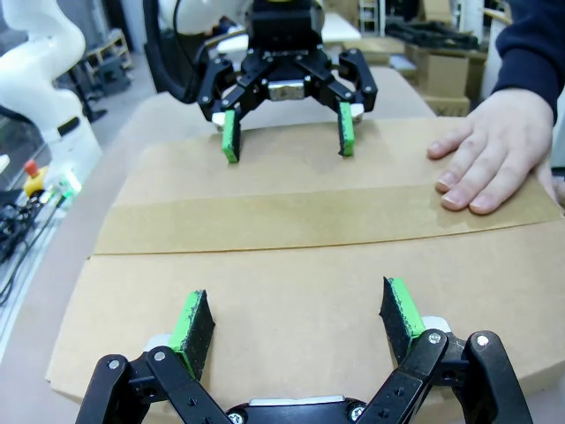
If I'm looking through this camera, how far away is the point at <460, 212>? ~187 millimetres.
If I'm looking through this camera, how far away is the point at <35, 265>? ~510 millimetres.
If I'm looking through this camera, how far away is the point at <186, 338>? ~103 millimetres.
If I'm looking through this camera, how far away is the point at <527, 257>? ~149 millimetres.
